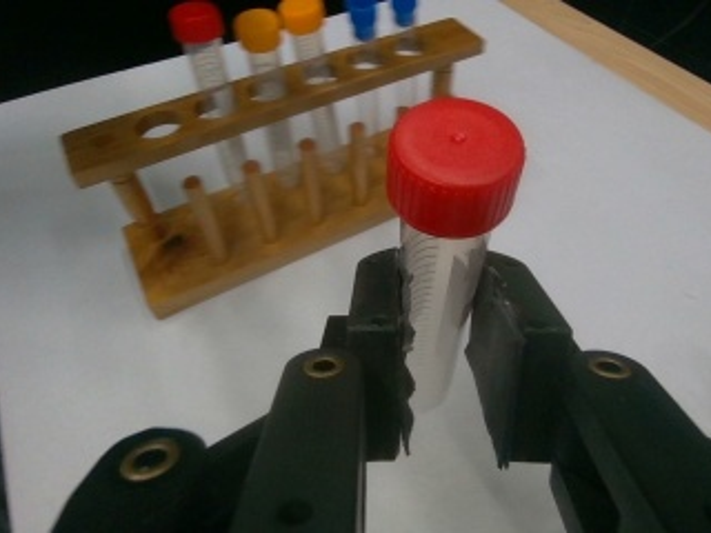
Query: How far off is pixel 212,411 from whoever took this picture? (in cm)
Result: 24.3 centimetres
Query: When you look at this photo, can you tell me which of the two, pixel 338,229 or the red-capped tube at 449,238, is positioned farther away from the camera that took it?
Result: Pixel 338,229
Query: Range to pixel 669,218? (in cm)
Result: 30.6 centimetres
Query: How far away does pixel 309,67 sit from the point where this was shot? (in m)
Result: 0.261 metres
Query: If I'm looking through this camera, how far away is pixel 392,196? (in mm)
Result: 62 millimetres
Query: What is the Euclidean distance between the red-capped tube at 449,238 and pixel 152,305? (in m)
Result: 0.240 metres
